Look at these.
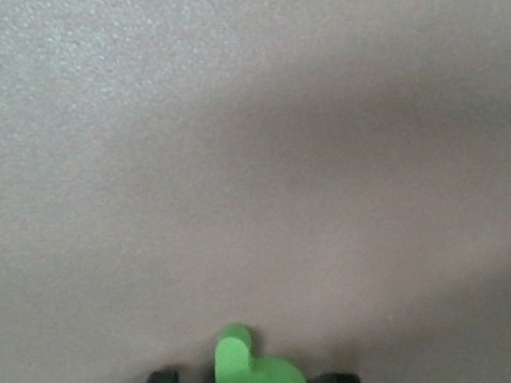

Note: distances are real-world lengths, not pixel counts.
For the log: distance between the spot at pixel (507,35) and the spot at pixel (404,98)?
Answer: Estimated: 2.8 cm.
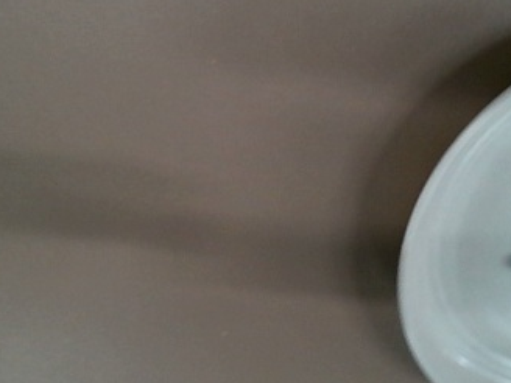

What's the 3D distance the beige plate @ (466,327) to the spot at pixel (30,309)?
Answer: ~20.0 cm
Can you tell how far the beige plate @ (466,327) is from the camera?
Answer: About 26.8 cm from the camera.
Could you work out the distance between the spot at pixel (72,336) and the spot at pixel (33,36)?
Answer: About 14.1 cm apart.
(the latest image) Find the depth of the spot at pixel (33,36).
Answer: About 22.9 cm from the camera.
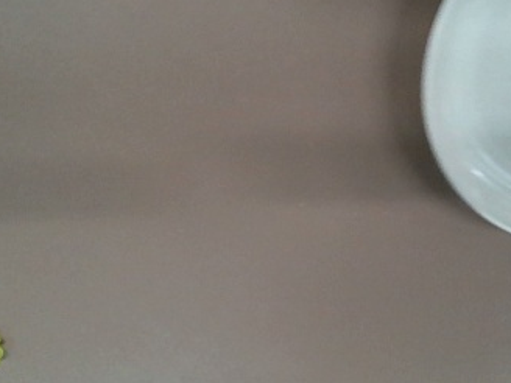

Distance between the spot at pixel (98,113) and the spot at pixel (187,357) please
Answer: Looks like 18.2 cm.
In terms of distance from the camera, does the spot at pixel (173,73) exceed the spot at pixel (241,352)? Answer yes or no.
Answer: no
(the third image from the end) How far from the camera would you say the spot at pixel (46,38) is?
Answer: It's about 14.7 cm away.
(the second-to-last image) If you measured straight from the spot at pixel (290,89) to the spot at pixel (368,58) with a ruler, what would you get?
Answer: Around 3.2 cm.
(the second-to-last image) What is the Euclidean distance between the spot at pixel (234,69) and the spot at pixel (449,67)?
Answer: Straight line: 8.2 cm.
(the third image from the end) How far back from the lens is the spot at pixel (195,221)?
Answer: Estimated at 15.2 cm.
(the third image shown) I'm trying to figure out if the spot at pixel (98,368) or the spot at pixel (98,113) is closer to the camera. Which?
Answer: The spot at pixel (98,113) is nearer.
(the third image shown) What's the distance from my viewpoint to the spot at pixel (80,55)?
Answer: Roughly 32.1 cm from the viewpoint.
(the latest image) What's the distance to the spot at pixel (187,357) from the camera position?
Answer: The spot at pixel (187,357) sits about 42.0 cm away.
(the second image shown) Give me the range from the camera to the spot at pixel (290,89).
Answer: Around 23.2 cm.
